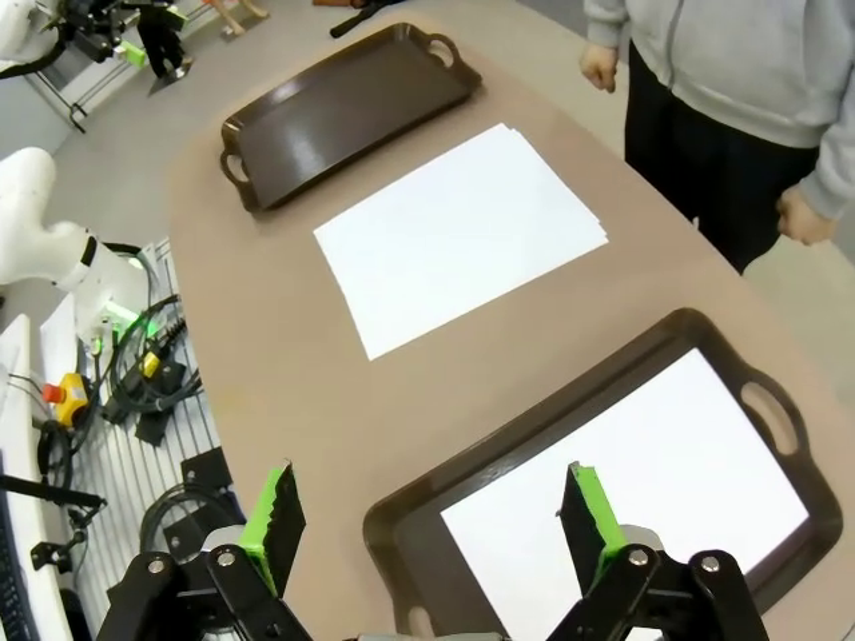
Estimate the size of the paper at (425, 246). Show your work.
Physical span ≈ 29.6 cm
Endpoints: (340, 289), (559, 180)
Span in the image = √((559 − 340)² + (289 − 180)²) = 245 px
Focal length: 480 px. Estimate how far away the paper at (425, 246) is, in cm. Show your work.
Distance = focal length × physical span / span in the image = 480 × 29.6 / 245 = 58.0 cm
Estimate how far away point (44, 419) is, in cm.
78.6
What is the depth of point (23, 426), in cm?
74.0
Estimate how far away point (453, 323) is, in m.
0.514
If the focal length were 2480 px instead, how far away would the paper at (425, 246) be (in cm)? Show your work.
Distance = focal length × physical span / span in the image = 2480 × 29.6 / 245 = 299.6 cm
